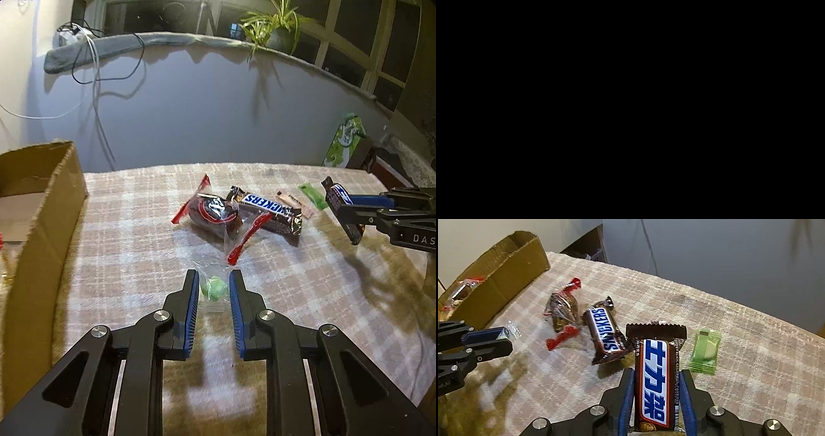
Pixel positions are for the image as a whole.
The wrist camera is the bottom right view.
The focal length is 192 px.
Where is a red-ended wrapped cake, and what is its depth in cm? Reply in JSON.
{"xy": [563, 313], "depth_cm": 18.2}
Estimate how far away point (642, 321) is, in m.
0.202
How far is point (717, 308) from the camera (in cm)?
20.6
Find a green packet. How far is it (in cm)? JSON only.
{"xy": [704, 350], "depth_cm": 17.3}
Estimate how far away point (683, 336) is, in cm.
13.0
